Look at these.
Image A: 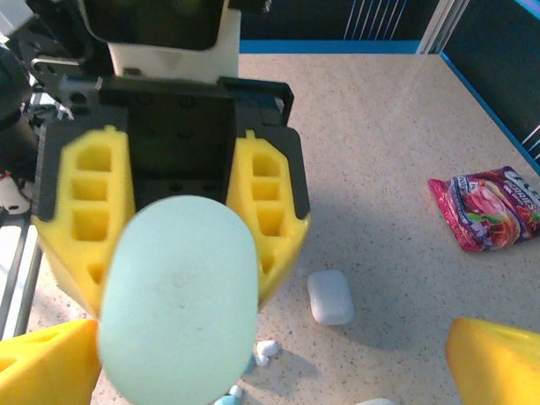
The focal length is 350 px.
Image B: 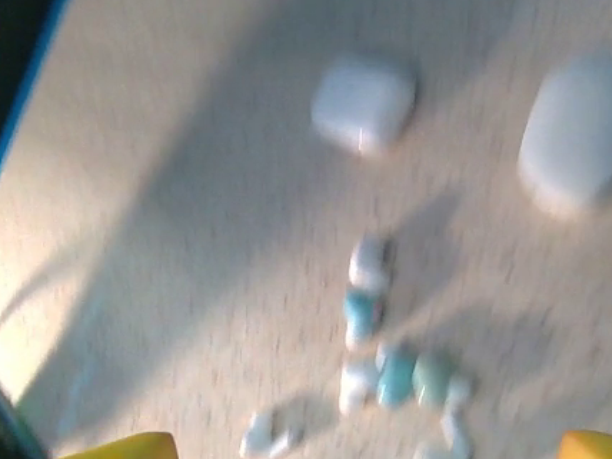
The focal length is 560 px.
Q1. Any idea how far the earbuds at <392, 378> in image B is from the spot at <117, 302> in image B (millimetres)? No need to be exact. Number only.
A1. 257

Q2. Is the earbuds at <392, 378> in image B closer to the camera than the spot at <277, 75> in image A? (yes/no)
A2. Yes

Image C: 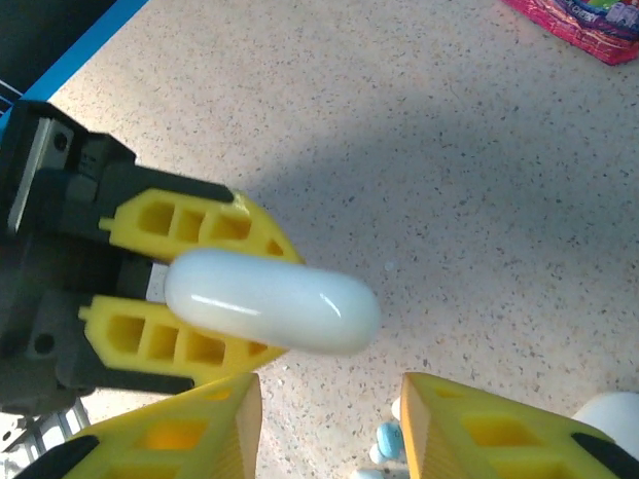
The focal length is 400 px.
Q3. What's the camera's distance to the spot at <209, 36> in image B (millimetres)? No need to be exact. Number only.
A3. 443

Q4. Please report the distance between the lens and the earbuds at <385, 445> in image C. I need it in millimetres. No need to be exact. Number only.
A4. 252

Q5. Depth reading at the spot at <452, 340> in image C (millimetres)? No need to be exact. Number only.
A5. 270

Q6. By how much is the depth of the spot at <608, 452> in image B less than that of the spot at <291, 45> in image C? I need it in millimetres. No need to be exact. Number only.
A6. 324

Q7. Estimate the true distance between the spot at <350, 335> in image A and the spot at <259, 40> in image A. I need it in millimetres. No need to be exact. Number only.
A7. 598

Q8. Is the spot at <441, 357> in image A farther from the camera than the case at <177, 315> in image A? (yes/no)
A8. Yes

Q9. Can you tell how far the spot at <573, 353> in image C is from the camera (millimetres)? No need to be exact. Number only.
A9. 245

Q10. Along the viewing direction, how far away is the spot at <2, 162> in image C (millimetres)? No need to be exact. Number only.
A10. 124

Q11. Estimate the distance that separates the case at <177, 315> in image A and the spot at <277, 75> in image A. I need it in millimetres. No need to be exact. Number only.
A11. 604

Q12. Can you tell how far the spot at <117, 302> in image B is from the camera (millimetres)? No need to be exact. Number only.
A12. 426

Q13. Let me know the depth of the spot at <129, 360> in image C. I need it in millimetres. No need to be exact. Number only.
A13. 116

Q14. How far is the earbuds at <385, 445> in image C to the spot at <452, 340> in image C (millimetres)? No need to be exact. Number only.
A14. 81

